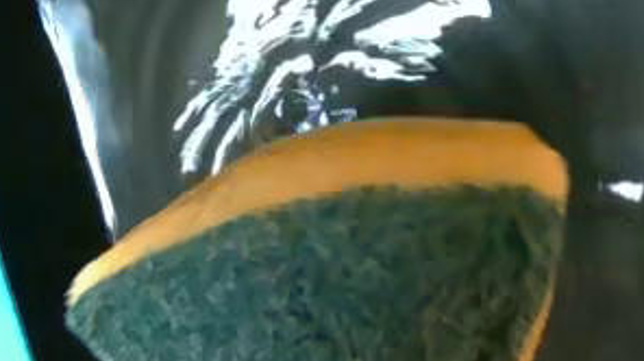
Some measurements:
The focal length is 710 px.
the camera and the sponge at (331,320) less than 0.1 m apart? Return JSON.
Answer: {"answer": true}
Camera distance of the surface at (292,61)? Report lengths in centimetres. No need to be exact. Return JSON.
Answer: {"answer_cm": 18}
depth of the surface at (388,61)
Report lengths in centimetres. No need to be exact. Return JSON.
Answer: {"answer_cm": 17}
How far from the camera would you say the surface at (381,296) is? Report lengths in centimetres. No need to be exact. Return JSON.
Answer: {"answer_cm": 7}
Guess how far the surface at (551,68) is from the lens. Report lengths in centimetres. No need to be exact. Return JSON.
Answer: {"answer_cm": 17}
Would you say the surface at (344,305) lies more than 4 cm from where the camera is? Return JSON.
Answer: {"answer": true}
